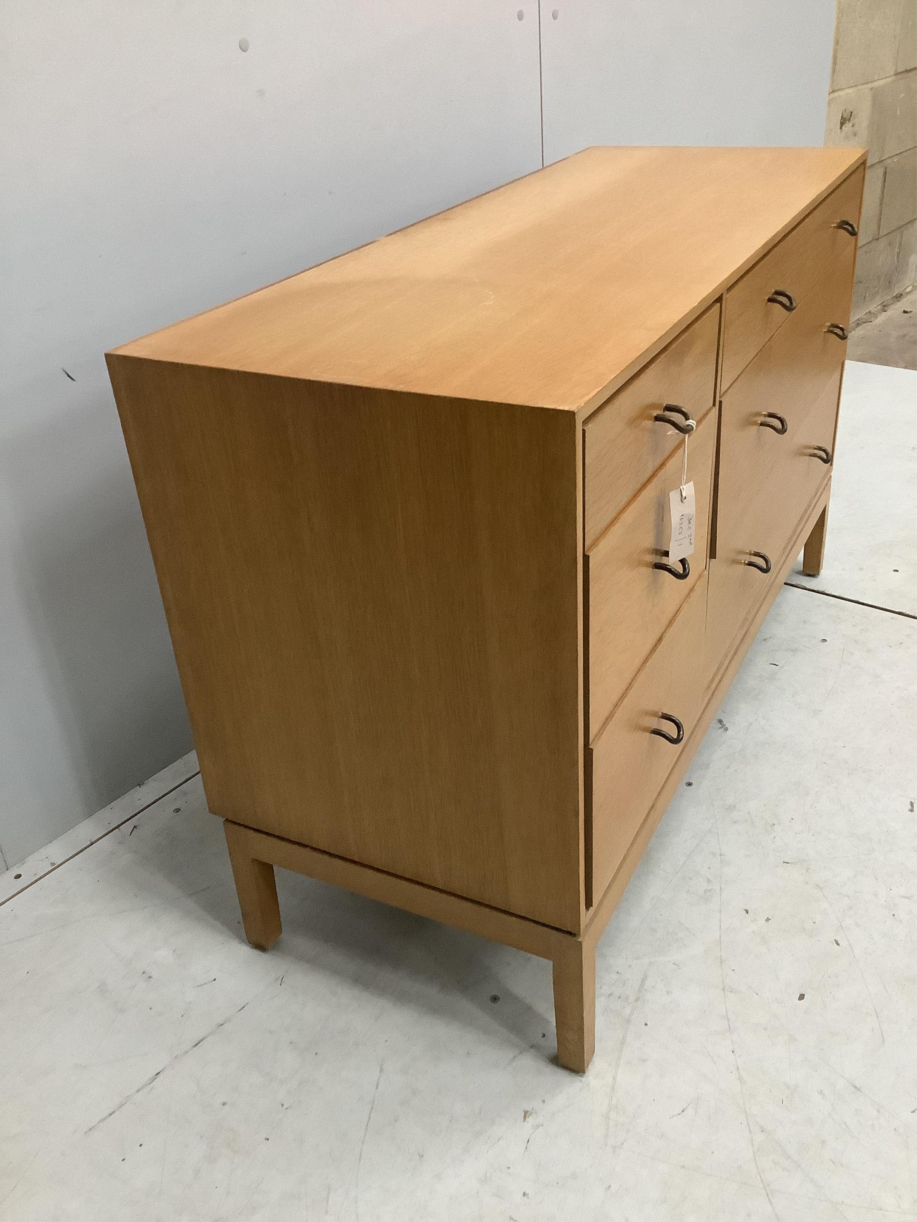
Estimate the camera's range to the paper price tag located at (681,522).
about 196.0 cm
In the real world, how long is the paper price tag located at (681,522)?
about 8.7 cm
